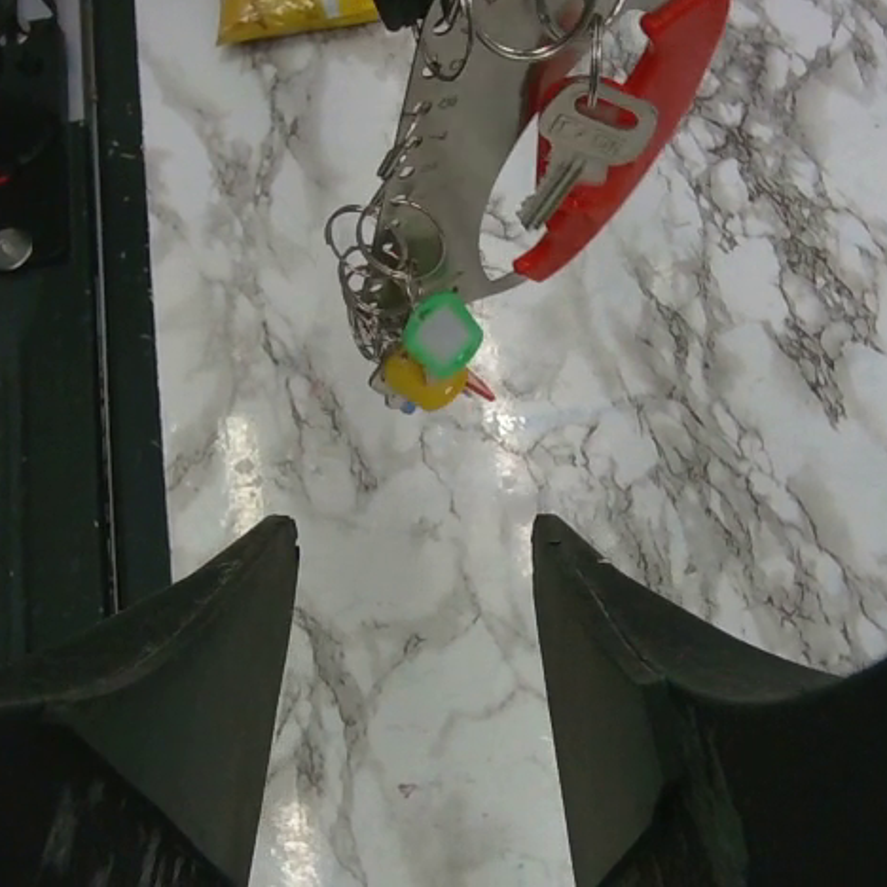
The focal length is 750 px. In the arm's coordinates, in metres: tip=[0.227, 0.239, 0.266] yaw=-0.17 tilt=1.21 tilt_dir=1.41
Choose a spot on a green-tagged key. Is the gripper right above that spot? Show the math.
Green-tagged key: at (444, 336)
Spot straight below the gripper: (440, 636)
Gap right in the image ≈ 0.007 m
Gap up in the image ≈ 0.061 m
Image right, in the arm's axes = (cos(yaw), sin(yaw)) = (cos(-0.17), sin(-0.17)) = (0.986, -0.169)
Image up, in the arm's axes = (-sin(yaw), cos(yaw)) = (0.169, 0.986)
Move = gap right × image right + gap up × image up = 0.007 × (0.986, -0.169) + 0.061 × (0.169, 0.986) = (0.017, 0.059) m
New position = tip + move = (0.227, 0.239) + (0.017, 0.059) = (0.244, 0.298) m
Distance to move = √(0.017² + 0.059²) = 0.061 m
Lined up (within 0.02 m)? 0.061 ≥ 0.02, so no
